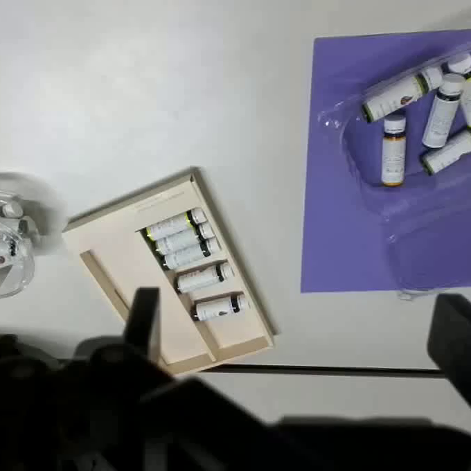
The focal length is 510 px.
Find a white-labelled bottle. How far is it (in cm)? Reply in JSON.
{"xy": [445, 102], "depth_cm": 52.1}
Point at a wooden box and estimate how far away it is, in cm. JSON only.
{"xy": [104, 234], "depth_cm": 62.9}
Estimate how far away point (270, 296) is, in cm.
71.0
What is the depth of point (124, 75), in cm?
54.8
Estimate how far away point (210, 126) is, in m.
0.577
